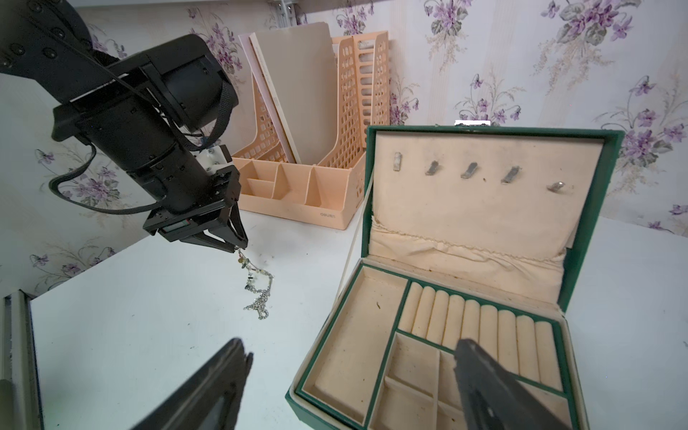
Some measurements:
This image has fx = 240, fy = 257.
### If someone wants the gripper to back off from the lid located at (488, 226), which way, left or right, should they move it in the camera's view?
Left

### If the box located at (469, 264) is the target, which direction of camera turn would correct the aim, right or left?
Right

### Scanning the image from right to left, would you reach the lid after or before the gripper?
Before

